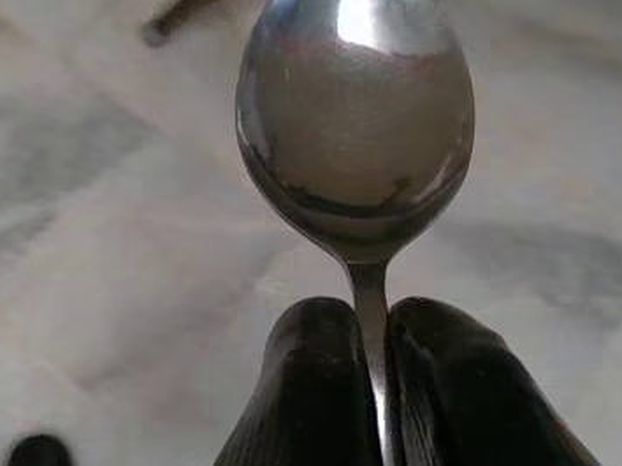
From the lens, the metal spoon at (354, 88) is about 0.113 meters away.
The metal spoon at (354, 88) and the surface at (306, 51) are 0.010 meters apart.
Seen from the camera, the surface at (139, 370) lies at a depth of 0.649 meters.
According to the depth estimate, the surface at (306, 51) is 0.114 meters from the camera.
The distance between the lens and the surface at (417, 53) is 0.115 meters.
